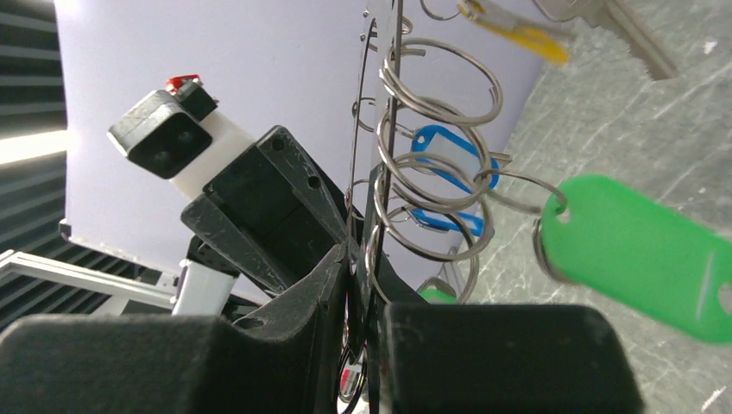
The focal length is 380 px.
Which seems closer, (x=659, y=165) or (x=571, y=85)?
(x=659, y=165)

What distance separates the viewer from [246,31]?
2.105 ft

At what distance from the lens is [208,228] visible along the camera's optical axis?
0.225 metres

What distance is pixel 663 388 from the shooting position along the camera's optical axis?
0.927 ft

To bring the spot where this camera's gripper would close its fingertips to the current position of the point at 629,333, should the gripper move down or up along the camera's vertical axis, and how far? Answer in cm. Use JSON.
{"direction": "down", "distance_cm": 9.3}

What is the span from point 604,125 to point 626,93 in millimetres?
39

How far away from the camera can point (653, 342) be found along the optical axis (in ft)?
0.985

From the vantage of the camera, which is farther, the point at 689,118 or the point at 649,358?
the point at 689,118

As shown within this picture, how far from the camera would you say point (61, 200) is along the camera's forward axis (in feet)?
9.946

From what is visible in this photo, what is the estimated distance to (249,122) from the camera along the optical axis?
713 mm

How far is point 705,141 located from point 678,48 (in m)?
0.116

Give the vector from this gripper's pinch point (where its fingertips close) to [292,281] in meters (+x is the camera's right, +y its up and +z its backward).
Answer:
(-0.042, -0.027, -0.074)

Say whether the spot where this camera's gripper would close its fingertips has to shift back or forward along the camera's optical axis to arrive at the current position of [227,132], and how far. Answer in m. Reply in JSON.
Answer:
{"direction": "forward", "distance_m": 0.092}

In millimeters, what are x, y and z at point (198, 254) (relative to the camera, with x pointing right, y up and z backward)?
(-192, -55, -410)

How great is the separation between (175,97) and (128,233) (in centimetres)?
81.4

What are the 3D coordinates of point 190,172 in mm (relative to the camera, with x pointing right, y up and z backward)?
(-115, 21, -235)

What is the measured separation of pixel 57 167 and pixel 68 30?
2983 millimetres

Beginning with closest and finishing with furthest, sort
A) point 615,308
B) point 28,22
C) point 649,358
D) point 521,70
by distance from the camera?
1. point 649,358
2. point 615,308
3. point 521,70
4. point 28,22

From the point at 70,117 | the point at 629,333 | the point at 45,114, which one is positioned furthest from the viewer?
the point at 45,114

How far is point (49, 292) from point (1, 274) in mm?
3144

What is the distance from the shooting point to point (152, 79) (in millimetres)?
705

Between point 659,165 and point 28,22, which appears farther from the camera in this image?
point 28,22

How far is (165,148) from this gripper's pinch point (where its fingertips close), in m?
0.146

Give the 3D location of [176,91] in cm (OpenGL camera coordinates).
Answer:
(-11.5, 6.7, -21.9)

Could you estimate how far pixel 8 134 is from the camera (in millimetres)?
2594

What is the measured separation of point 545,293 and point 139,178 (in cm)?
81.7

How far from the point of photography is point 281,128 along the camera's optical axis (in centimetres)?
23.6
